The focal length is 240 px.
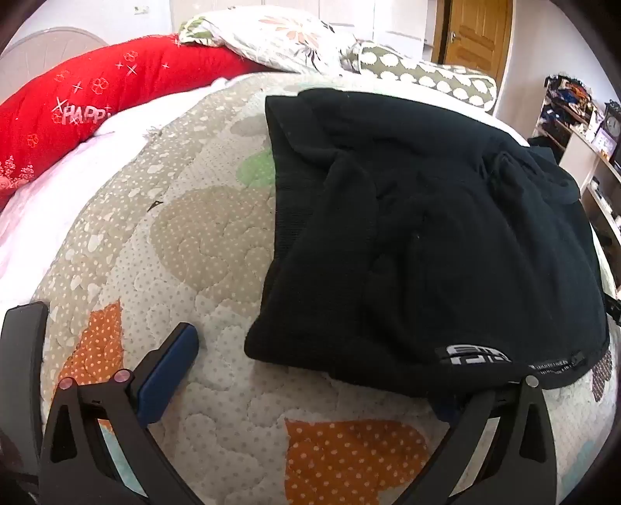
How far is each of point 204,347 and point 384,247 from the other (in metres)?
0.098

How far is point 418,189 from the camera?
140 millimetres

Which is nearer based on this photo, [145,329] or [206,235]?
[145,329]

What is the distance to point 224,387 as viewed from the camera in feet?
0.281

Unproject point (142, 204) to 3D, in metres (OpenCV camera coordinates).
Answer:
(-0.125, -0.040, 0.159)

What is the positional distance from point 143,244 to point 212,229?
5.0 centimetres

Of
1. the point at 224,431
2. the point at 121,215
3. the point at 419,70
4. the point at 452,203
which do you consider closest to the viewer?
the point at 224,431

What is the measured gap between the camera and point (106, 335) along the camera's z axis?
0.311 feet

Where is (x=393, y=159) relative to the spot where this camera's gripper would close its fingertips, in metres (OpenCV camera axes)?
(0.073, -0.107, 0.032)

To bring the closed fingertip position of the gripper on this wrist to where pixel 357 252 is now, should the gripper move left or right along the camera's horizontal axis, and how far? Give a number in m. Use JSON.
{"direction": "right", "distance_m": 0.027}

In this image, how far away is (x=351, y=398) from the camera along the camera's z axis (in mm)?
83

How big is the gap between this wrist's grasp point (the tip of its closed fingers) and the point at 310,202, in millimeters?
67

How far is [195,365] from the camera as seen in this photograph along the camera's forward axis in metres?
0.091

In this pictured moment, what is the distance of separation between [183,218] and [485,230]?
198mm

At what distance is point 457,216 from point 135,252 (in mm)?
204

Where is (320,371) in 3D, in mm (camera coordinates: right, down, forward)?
(9, 49, 91)

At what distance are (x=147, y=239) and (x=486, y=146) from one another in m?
0.296

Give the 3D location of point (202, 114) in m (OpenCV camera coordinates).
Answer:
(-0.131, -0.191, 0.268)

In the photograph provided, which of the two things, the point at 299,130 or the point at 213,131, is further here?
the point at 213,131

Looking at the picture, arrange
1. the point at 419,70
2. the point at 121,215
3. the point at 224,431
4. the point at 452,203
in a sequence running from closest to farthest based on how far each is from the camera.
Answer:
the point at 224,431 → the point at 452,203 → the point at 121,215 → the point at 419,70

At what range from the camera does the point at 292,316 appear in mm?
93

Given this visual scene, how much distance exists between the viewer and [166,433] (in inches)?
2.69

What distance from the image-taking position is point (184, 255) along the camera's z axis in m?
0.128

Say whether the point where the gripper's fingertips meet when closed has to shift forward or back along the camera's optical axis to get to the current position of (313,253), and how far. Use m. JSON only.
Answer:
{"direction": "back", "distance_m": 0.025}

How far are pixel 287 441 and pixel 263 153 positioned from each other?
8.10 inches

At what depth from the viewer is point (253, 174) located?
176mm

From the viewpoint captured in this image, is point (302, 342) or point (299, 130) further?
point (299, 130)
